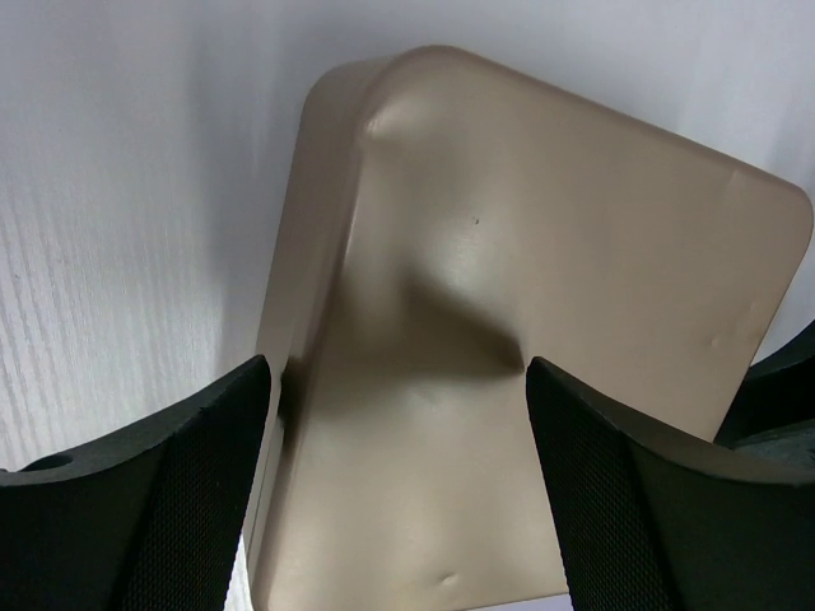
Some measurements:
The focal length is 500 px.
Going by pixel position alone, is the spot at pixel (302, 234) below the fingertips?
No.
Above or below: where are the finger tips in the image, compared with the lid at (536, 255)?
In the image, the finger tips are below the lid at (536, 255).
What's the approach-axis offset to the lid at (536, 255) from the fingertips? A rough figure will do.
About 2 cm.
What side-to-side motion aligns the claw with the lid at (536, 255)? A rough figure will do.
For the lid at (536, 255): 4 cm right.
